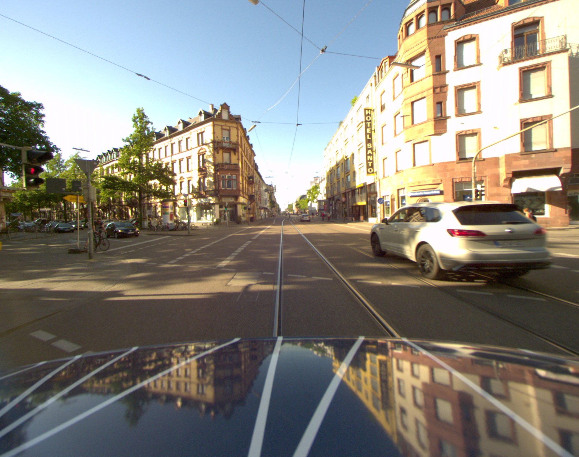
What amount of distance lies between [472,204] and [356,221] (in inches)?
695

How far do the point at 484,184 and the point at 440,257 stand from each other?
60.5ft

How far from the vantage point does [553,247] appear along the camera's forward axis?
136 inches

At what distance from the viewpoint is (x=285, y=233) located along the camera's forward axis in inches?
782

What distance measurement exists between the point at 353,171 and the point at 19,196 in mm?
36553

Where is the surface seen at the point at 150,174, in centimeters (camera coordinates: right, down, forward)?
(-1964, -765, 3280)

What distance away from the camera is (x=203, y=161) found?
37.5 meters

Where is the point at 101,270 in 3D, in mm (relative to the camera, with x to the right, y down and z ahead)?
(-6450, 1425, 8042)

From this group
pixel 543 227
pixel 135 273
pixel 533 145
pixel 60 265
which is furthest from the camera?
pixel 533 145

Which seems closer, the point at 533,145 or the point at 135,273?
the point at 135,273

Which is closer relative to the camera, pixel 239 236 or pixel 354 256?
pixel 354 256

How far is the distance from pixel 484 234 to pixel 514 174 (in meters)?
19.2

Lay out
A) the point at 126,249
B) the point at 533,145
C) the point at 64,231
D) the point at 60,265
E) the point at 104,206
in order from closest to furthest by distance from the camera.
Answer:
1. the point at 60,265
2. the point at 126,249
3. the point at 533,145
4. the point at 64,231
5. the point at 104,206

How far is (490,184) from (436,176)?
3.49 meters

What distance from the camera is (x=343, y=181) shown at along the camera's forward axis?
44326 millimetres

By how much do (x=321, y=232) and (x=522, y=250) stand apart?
16551mm

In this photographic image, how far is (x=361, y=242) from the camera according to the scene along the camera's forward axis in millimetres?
13317

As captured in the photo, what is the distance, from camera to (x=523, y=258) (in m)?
3.51

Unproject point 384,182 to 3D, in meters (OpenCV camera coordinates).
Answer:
(10.20, -5.03, 26.31)

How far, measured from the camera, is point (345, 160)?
41614 millimetres

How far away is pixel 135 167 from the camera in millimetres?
32892

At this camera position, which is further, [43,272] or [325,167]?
[325,167]

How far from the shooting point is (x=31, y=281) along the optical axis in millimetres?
6586
